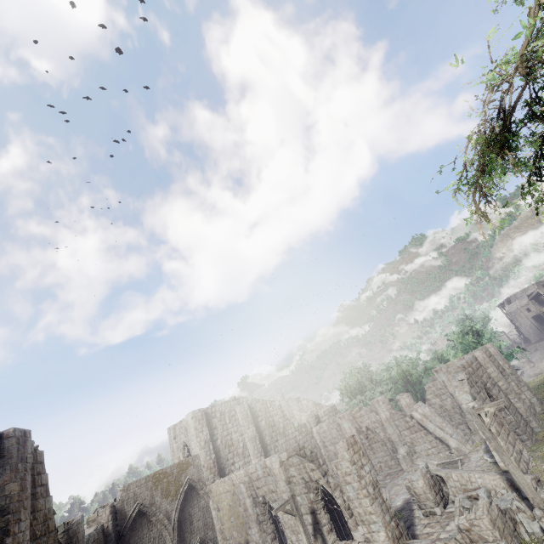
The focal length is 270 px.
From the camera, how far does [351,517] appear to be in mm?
14070

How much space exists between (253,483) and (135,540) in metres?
8.40

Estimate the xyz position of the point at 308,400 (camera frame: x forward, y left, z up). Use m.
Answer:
(39.75, -5.28, -18.82)

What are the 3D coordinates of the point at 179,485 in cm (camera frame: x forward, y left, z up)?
(2142, 726, -1684)

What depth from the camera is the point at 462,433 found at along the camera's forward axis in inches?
901

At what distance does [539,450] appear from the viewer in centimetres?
1650

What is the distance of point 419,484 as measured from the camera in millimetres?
15922

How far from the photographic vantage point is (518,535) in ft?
35.5

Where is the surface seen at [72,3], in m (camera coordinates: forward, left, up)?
(55.81, 40.90, 55.03)

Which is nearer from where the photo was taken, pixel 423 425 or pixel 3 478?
pixel 3 478

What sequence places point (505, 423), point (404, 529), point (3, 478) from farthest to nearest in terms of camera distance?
point (505, 423), point (404, 529), point (3, 478)

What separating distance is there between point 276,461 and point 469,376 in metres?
13.9

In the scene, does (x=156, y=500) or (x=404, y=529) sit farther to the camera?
(x=156, y=500)

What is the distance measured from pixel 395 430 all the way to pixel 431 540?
15400 mm

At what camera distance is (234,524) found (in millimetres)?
20312

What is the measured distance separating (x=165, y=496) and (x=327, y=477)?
43.2 ft

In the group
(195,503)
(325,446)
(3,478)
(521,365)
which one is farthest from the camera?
(521,365)

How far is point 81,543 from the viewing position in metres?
13.8

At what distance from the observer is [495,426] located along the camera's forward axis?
15805mm

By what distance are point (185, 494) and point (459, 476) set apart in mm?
19472

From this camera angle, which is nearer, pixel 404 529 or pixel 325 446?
pixel 404 529

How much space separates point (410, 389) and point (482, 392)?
54.4ft

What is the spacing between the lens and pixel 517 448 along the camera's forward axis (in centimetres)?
1562
